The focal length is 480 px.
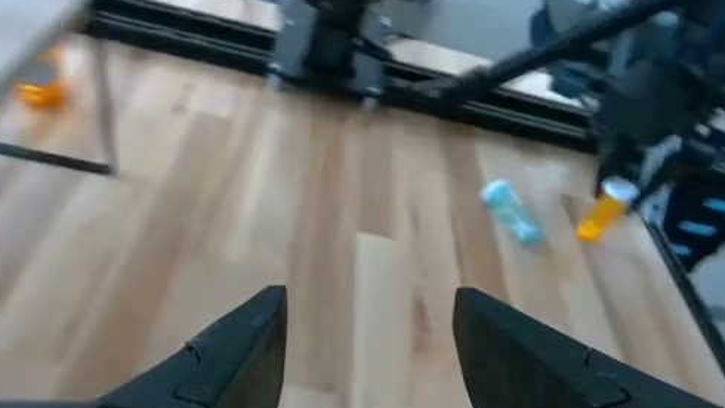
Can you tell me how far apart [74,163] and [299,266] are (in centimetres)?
20.0

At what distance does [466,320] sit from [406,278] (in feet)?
0.94

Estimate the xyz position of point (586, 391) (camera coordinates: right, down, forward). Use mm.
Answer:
(29, 25, 63)

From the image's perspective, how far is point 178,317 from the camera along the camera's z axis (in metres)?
0.31

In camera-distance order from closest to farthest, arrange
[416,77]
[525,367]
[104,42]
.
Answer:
[525,367] → [104,42] → [416,77]

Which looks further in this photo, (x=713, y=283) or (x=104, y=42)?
(x=713, y=283)

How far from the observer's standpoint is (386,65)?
581 millimetres

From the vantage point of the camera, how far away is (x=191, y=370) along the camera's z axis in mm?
64

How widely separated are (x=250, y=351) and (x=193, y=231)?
1.019 feet

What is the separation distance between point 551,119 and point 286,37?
0.33m

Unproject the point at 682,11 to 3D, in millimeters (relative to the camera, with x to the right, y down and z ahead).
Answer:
(285, -172, 449)

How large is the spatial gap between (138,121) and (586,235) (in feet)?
1.44

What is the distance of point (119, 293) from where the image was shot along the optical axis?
308mm

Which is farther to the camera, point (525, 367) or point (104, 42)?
point (104, 42)

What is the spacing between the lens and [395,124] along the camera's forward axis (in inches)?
21.03

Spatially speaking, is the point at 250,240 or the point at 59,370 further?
the point at 250,240

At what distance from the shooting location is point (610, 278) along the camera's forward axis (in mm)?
450

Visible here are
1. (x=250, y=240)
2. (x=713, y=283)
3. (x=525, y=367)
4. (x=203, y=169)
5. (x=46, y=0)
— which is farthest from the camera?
(x=713, y=283)

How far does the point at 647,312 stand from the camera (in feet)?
1.41

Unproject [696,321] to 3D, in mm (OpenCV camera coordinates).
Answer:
(300, 106, 440)

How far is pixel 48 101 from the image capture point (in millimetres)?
408

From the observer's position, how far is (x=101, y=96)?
0.44 metres

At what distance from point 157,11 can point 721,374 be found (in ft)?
2.15
